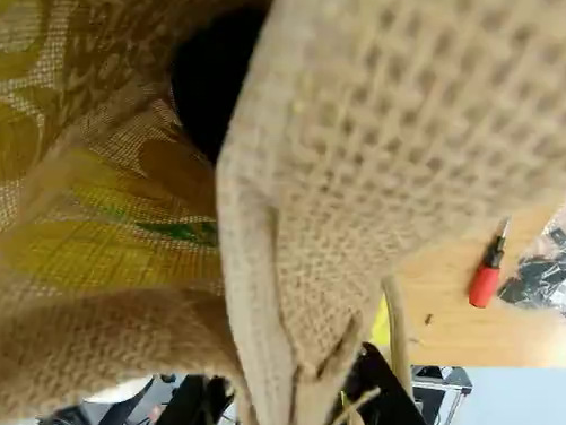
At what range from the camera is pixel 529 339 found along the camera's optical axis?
1.321 feet

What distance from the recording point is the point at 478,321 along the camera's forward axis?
409mm

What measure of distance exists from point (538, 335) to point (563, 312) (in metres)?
0.053

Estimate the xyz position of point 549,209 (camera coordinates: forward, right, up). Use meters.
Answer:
(0.338, 0.340, 0.003)

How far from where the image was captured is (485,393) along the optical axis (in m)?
1.231

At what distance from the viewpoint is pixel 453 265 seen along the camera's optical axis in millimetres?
387

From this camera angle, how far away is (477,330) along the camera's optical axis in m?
0.415

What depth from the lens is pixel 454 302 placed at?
1.330ft

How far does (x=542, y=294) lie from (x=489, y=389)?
4.286ft

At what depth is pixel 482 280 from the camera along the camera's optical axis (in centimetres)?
36.5

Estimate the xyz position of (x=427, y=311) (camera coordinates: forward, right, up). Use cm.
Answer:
(41.9, 23.1, -15.9)

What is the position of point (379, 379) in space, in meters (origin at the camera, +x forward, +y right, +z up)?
(0.105, 0.039, -0.069)

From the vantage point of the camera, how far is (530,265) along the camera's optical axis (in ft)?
1.183

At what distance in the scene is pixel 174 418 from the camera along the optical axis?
0.302ft
